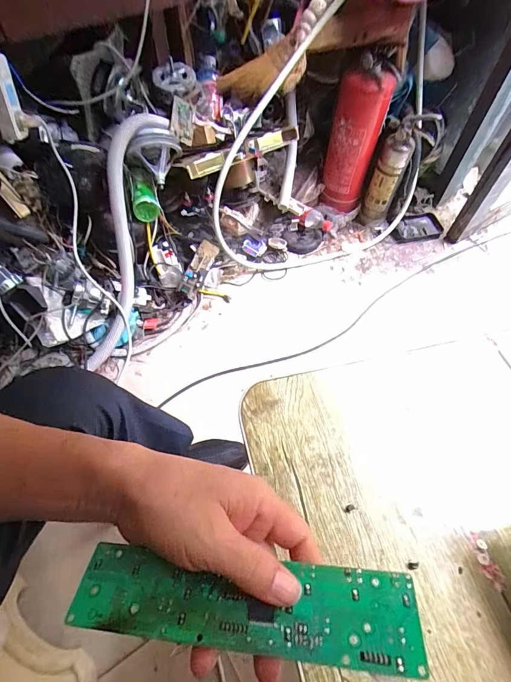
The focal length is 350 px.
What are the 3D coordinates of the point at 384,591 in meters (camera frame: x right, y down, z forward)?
(0.076, 0.147, 0.204)

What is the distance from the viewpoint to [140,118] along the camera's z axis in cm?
84.5

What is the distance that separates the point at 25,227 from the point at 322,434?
3.152 feet

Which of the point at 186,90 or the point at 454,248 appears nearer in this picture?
the point at 186,90

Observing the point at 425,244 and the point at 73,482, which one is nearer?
the point at 73,482

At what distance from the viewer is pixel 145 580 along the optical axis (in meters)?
0.224

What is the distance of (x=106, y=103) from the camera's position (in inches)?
33.46

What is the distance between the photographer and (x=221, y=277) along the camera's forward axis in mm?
1112

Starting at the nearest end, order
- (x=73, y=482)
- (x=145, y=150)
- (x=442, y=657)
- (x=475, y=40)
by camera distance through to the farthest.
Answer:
(x=73, y=482)
(x=442, y=657)
(x=145, y=150)
(x=475, y=40)

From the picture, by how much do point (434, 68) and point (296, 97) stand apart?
0.440 meters

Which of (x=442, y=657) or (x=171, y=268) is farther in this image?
(x=171, y=268)

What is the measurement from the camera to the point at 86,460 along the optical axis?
0.769 feet

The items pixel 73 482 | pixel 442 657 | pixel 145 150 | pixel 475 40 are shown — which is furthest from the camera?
pixel 475 40

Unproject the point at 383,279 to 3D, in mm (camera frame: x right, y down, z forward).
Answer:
(423, -204, 1144)

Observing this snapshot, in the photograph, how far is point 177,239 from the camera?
106.4 centimetres

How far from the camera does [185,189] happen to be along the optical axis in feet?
3.251

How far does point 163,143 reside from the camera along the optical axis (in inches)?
34.48

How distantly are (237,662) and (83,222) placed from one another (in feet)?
3.523

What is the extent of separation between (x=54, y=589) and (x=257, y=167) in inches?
46.55

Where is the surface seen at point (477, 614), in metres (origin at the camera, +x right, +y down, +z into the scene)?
(0.192, 0.236, 0.300)

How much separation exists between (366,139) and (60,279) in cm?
97.1

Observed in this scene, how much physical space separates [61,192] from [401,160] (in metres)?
0.971

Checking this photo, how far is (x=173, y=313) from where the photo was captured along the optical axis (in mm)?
1031
